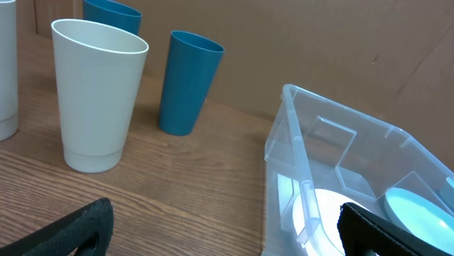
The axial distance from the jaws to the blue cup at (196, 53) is 0.28 m.
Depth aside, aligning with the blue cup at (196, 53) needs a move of 0.05 m left and 0.02 m up.
